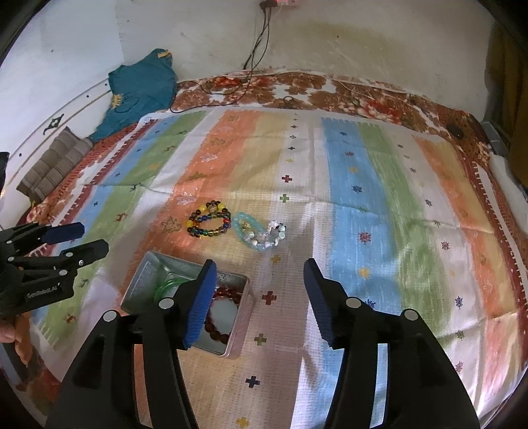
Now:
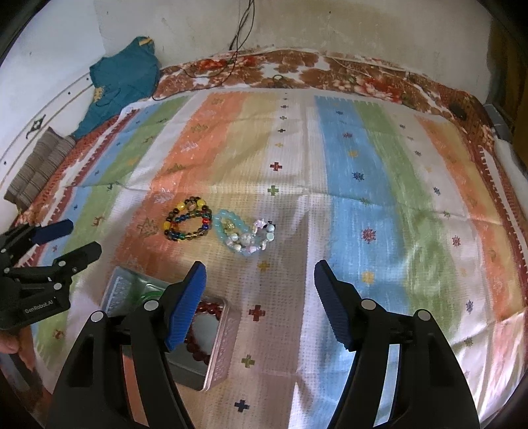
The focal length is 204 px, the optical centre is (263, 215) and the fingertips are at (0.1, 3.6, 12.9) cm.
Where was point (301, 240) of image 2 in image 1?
[307, 239]
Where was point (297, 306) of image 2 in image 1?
[304, 291]
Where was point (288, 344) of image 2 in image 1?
[296, 323]
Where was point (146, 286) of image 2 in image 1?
[168, 275]
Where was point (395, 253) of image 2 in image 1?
[388, 254]
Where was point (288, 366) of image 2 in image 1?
[296, 342]
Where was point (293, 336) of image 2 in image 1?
[301, 316]
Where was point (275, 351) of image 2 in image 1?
[284, 330]
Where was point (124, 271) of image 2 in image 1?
[153, 256]
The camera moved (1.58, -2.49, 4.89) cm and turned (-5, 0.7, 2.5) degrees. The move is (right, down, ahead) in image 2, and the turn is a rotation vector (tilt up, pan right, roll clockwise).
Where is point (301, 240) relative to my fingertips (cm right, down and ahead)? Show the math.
Same point in image 1: (307, 239)
Lens distortion: small
Without the rotation = (307, 239) rotated by (5, -0.7, -2.5) degrees = (305, 219)
Parallax in y = 219 - 240 = -21 px
Pixels from centre = 219 - 215 = 4 px
Depth = (focal length × move down - pixels from centre × move ahead) / parallax = (204 × (-2.49) - 4 × 4.89) / (-21) = (-507.96 - 19.56) / (-21) = -527.52 / (-21) = 25.1 cm
Right of the camera = (x - centre x) × depth / focal length = (301 - 263) × 25.1 / 204 = 4.7 cm
Down from the camera = (y - centre y) × depth / focal length = (240 - 215) × 25.1 / 204 = 3.1 cm
From the fingertips = (right, down, depth) - fingertips = (4.7, 3.1, 25.1) - (0.1, 3.6, 12.9) = (4.6, -0.5, 12.2) cm
Would the fingertips close on that exact spot? no
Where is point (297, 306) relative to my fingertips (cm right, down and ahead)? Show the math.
Same point in image 1: (304, 291)
Lens distortion: small
Without the rotation = (304, 291) rotated by (5, -0.7, -2.5) degrees = (303, 269)
Parallax in y = 269 - 306 = -37 px
Pixels from centre = 269 - 215 = 54 px
Depth = (focal length × move down - pixels from centre × move ahead) / parallax = (204 × (-2.49) - 54 × 4.89) / (-37) = (-507.96 - 264.06) / (-37) = -772.02 / (-37) = 20.9 cm
Right of the camera ≈ 3.7 cm
Down from the camera ≈ 10.0 cm
From the fingertips = (right, down, depth) - fingertips = (3.7, 10.0, 20.9) - (0.1, 3.6, 12.9) = (3.6, 6.4, 8.0) cm
Would the fingertips close on that exact spot? no
